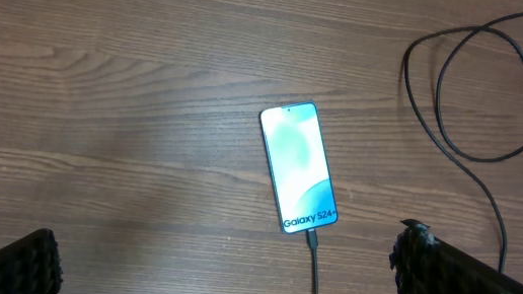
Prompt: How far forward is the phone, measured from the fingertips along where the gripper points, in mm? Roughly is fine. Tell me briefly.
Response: 271 millimeters.

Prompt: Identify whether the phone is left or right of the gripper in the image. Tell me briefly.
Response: Right, I think.

